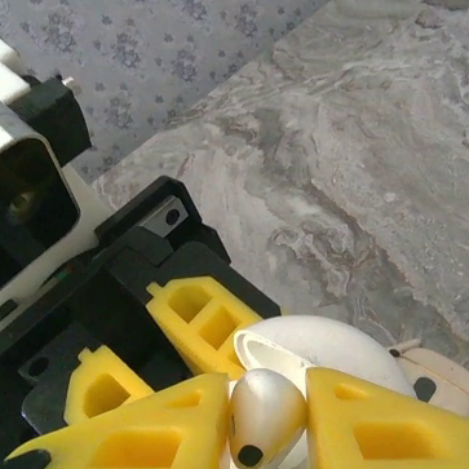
Set the gripper width for the earbud @ (x=268, y=405): how wide is it, in centimetres? Leave out the unit. 1.3
How far back from the lens is the earbud @ (x=268, y=405), in centimetres? Leave out the unit. 8.3
